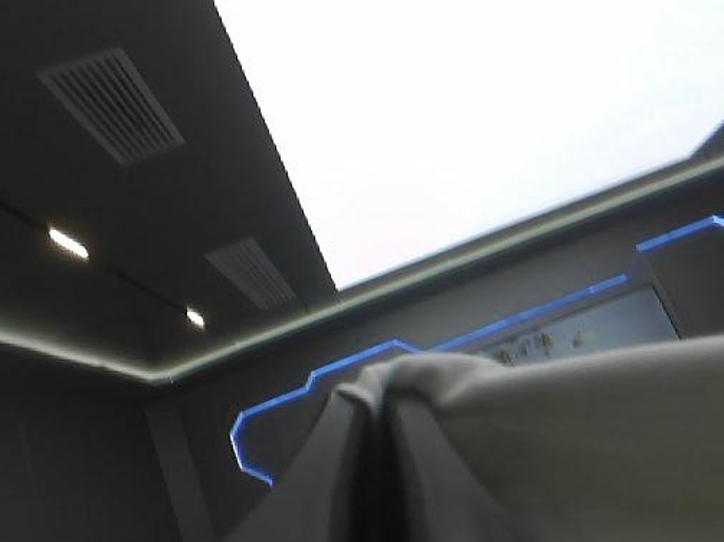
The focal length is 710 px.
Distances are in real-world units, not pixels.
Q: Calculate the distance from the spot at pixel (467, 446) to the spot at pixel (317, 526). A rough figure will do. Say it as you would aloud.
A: Six centimetres
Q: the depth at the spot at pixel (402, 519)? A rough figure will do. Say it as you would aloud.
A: Nine centimetres
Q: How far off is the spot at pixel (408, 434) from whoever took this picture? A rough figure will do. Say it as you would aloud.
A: Ten centimetres
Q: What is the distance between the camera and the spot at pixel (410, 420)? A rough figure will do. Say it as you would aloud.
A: Ten centimetres
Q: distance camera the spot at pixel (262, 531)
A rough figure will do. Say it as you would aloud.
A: Eight centimetres
